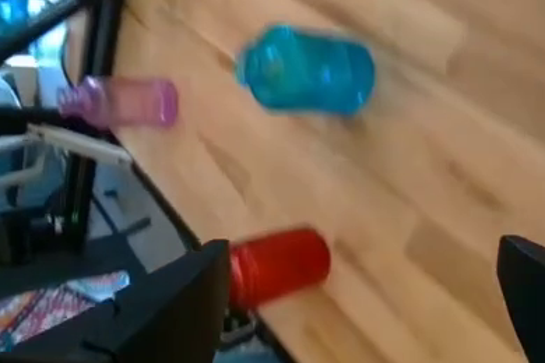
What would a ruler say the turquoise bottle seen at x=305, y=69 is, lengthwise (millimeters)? Approximately 109 mm.
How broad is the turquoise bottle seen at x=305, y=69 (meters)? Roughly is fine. I'd put it at 0.06 m.
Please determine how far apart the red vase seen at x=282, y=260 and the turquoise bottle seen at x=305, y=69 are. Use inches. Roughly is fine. Roughly 6 in in a straight line.
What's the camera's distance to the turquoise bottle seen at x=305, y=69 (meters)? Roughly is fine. Somewhere near 0.32 m.
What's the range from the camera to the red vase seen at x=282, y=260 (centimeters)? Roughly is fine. I'd estimate 39 cm.
